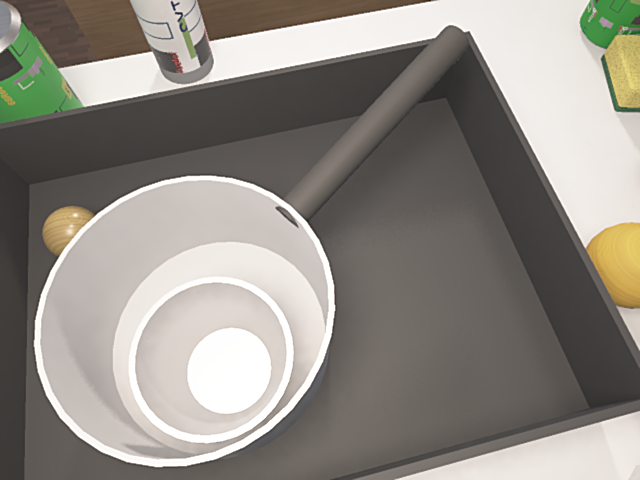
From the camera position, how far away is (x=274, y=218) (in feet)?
1.05

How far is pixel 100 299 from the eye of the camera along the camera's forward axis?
32.8cm

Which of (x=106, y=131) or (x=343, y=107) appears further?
(x=343, y=107)

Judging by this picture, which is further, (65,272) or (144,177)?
(144,177)

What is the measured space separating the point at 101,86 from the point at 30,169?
118 millimetres

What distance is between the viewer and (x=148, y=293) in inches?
14.45

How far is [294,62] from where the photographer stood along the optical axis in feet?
1.56

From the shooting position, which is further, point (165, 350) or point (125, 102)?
point (125, 102)

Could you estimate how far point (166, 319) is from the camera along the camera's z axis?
284mm

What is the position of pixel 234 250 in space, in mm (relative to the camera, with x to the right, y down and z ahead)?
(-70, 9, 381)

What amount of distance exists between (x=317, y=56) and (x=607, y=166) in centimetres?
29.2

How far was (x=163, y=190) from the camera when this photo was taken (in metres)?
0.31

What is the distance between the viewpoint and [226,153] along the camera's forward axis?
0.43 meters

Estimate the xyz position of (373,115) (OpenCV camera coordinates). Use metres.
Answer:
(0.035, -0.081, 0.304)

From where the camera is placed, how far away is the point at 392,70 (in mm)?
398

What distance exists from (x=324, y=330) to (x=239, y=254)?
0.304ft

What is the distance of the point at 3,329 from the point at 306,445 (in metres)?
0.23
